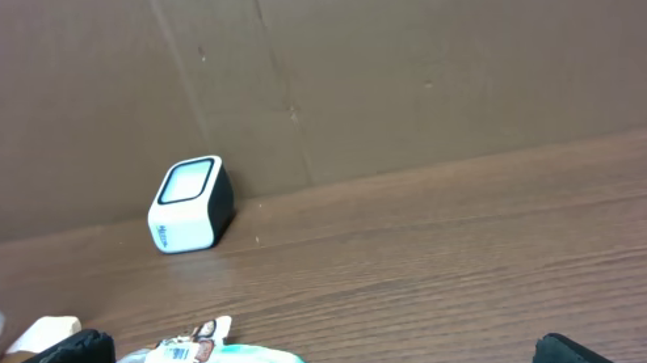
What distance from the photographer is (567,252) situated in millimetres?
379

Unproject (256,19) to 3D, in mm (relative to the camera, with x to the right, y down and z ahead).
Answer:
(-90, -219, 582)

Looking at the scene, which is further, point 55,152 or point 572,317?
point 55,152

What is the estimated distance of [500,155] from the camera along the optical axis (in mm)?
598

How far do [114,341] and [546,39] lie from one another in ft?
2.006

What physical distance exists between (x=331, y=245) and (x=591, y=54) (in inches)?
16.03

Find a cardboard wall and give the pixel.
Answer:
(440, 55)

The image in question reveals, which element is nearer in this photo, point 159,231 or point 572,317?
point 572,317

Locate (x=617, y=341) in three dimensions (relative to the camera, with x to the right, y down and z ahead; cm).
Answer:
(20.3, 11.0, 28.3)

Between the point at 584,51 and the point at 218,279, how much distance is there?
53.1cm

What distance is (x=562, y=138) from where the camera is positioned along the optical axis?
23.00 inches

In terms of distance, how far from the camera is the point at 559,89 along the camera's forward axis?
21.95 inches

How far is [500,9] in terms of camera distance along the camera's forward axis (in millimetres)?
528

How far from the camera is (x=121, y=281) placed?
21.63 inches

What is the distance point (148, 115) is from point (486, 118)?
50.6 cm

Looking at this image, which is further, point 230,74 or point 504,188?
point 230,74

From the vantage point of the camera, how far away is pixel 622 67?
535 millimetres

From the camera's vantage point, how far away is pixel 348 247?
1.585ft
